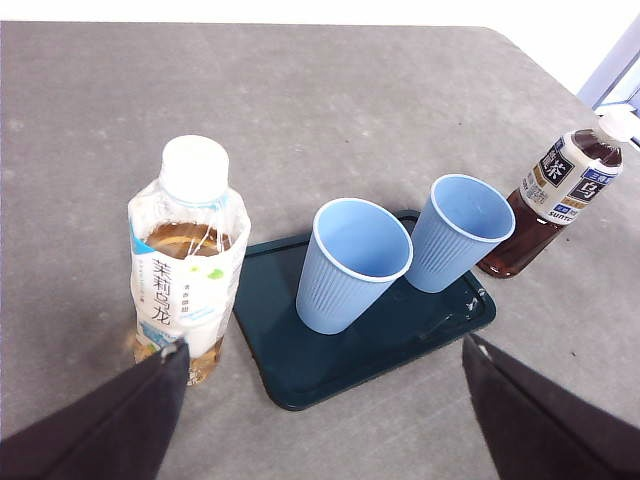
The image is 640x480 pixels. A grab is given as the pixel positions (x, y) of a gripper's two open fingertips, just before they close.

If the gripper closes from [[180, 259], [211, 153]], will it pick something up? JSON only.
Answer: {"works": true}

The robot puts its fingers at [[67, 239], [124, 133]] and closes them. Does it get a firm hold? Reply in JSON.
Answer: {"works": false, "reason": "misses"}

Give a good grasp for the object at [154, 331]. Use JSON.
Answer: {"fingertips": [[103, 197], [274, 206]]}

